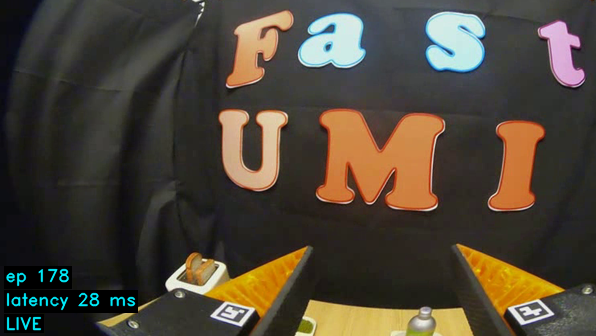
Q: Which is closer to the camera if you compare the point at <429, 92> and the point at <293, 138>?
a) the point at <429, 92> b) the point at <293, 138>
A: a
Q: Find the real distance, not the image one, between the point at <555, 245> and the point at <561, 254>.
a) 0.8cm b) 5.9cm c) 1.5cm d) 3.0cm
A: b
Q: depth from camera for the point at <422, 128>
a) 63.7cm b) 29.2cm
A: a
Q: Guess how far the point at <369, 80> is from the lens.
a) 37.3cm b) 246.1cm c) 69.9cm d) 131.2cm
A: c
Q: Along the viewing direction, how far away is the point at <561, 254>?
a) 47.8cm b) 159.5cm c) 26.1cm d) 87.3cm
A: a
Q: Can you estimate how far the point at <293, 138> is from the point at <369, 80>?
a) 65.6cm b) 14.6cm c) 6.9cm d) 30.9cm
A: d
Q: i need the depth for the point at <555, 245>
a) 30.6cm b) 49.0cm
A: b
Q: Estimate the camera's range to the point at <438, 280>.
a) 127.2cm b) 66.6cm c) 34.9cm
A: b
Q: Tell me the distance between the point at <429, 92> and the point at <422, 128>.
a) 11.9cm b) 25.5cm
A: a
